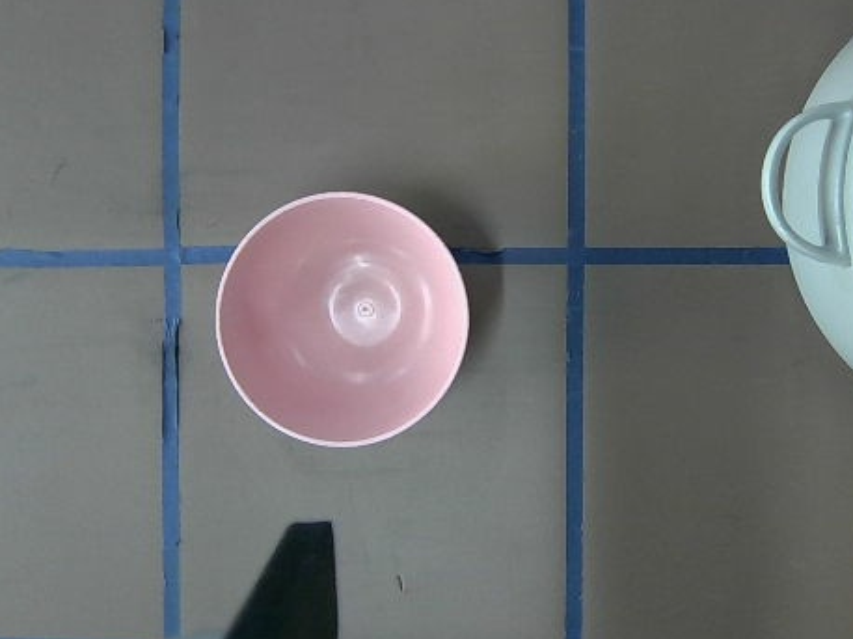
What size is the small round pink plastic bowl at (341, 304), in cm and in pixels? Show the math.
Real size ≈ 13.4 cm
Edge pixels: (342, 192), (342, 446)
Apparent size = 446 - 192 = 254 px
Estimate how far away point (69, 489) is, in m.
0.517
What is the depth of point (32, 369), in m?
0.518
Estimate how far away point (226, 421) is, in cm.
51.4
